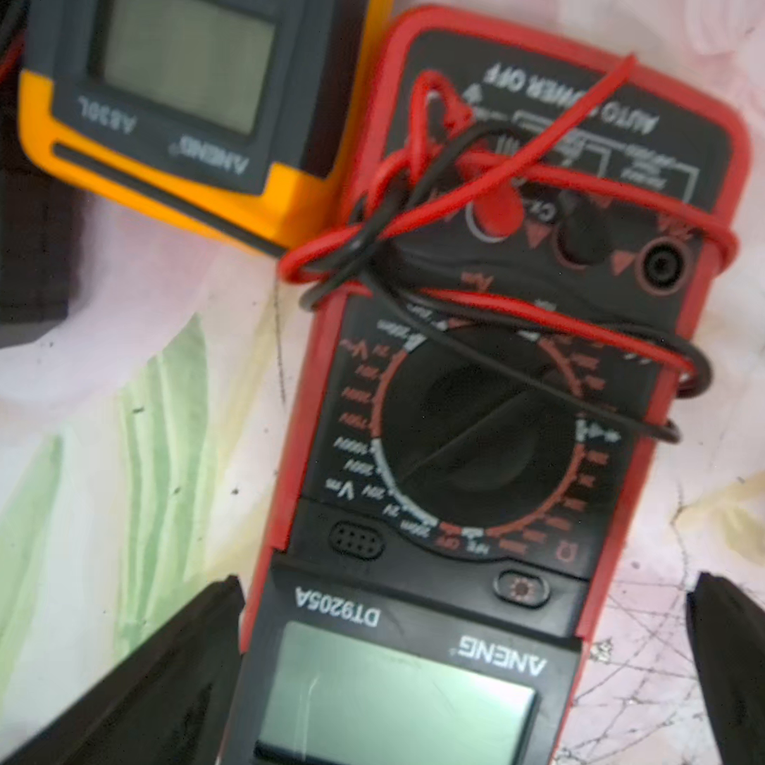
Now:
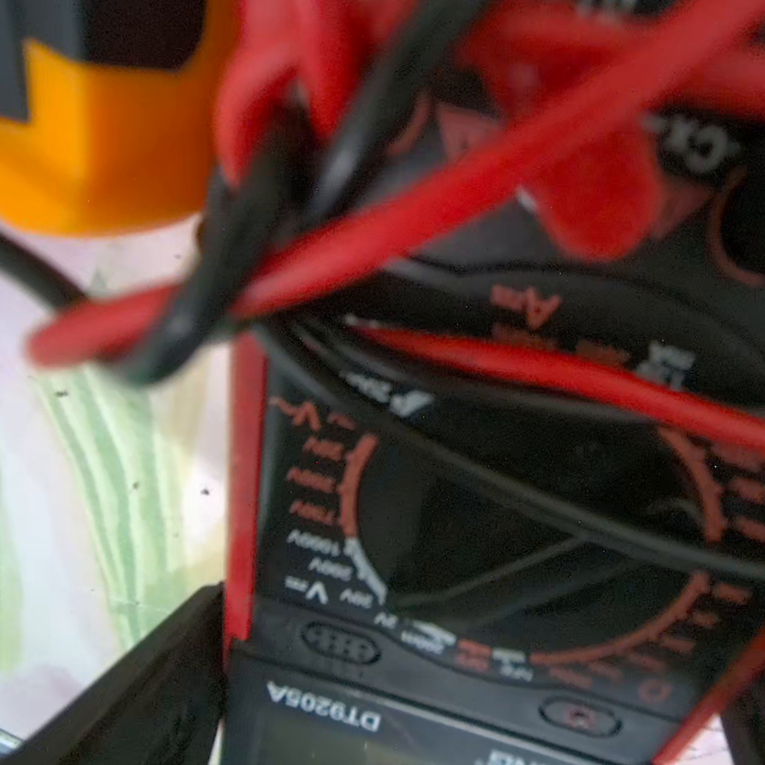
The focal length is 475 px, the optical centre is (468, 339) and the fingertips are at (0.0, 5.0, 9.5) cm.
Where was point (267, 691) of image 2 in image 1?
[295, 597]
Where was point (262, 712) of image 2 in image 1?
[289, 622]
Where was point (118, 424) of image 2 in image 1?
[177, 435]
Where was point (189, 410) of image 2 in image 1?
[236, 422]
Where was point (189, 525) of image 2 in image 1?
[214, 527]
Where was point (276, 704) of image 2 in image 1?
[300, 610]
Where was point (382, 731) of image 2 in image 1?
[380, 626]
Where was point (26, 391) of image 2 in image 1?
[110, 409]
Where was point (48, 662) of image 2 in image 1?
[25, 715]
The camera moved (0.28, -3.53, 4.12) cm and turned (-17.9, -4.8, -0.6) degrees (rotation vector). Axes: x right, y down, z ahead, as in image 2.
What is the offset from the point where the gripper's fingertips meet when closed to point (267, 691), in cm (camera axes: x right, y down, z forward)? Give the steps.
Same point in image 1: (295, 597)
Lens distortion: small
With the camera's turn undone = (295, 597) rotated by (17.9, 4.8, 0.6) degrees = (353, 423)
Disparity in y = 423 - 691 = -268 px
Pixels from centre = 423 - 339 = 84 px
Depth = (focal length * move down - pixels from centre * move ahead) / disparity = (475 * (-3.53) - 84 * 4.12) / (-268) = (-1676.75 - 346.08) / (-268) = -2022.83 / (-268) = 7.5 cm
Right of the camera: about -3.2 cm
Down from the camera: about 5.3 cm
From the fingertips = (right, down, depth) - fingertips = (-3.2, 5.3, 7.5) - (0.0, 5.0, 9.5) = (-3.2, 0.3, -2.0) cm
Between the fingers? maybe
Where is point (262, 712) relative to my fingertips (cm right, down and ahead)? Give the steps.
Same point in image 1: (289, 622)
Lens distortion: small
With the camera's turn undone = (289, 622) rotated by (17.9, 4.8, 0.6) degrees = (349, 442)
Disparity in y = 442 - 712 = -270 px
Pixels from centre = 442 - 339 = 103 px
Depth = (focal length * move down - pixels from centre * move ahead) / disparity = (475 * (-3.53) - 103 * 4.12) / (-270) = (-1676.75 - 424.36) / (-270) = -2101.11 / (-270) = 7.8 cm
Right of the camera: about -3.4 cm
Down from the camera: about 5.7 cm
From the fingertips = (right, down, depth) - fingertips = (-3.4, 5.7, 7.8) - (0.0, 5.0, 9.5) = (-3.4, 0.7, -1.7) cm
Between the fingers? maybe
